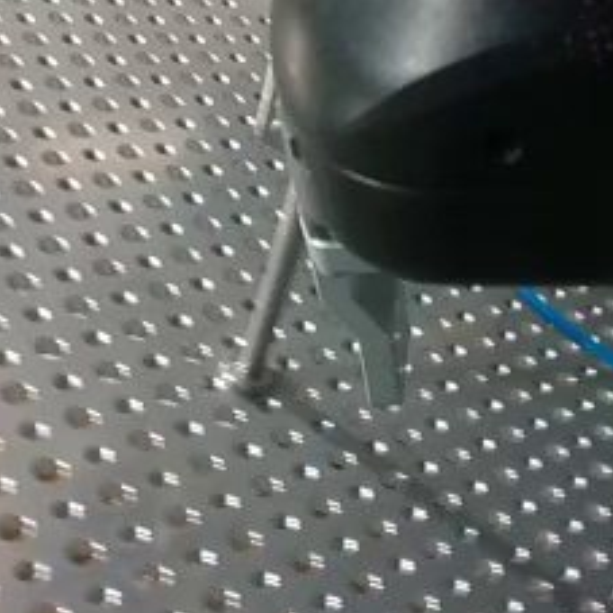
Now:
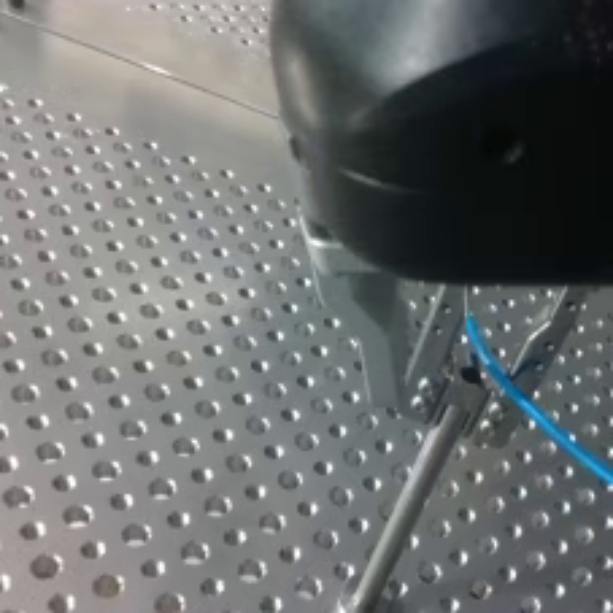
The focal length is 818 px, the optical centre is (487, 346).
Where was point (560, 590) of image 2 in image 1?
[450, 386]
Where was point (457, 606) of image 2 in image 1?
[346, 387]
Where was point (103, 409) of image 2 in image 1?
[0, 167]
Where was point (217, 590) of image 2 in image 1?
[101, 343]
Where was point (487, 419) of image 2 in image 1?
hidden
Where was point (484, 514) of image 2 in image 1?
hidden
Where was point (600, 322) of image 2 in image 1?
hidden
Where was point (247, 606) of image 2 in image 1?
[130, 360]
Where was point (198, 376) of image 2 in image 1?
[102, 151]
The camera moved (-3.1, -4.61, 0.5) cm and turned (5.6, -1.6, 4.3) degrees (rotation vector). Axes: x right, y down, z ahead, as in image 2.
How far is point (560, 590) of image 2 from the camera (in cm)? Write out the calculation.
In image 1: (450, 386)
Lens distortion: small
Corrected for the turn = (450, 386) rotated by (-5.6, 1.6, -4.3) degrees = (479, 468)
Disparity in y = 468 - 590 = -122 px
Pixels from centre = 468 - 346 = 122 px
Depth = (focal length * move down - pixels from centre * move ahead) / disparity = (818 * (-4.61) - 122 * 0.5) / (-122) = (-3770.98 - 61) / (-122) = -3831.98 / (-122) = 31.4 cm
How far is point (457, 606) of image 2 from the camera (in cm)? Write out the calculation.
In image 1: (346, 387)
Lens distortion: small
Corrected for the turn = (346, 387) rotated by (-5.6, 1.6, -4.3) degrees = (375, 477)
Disparity in y = 477 - 606 = -129 px
Pixels from centre = 477 - 346 = 131 px
Depth = (focal length * move down - pixels from centre * move ahead) / disparity = (818 * (-4.61) - 131 * 0.5) / (-129) = (-3770.98 - 65.5) / (-129) = -3836.48 / (-129) = 29.7 cm
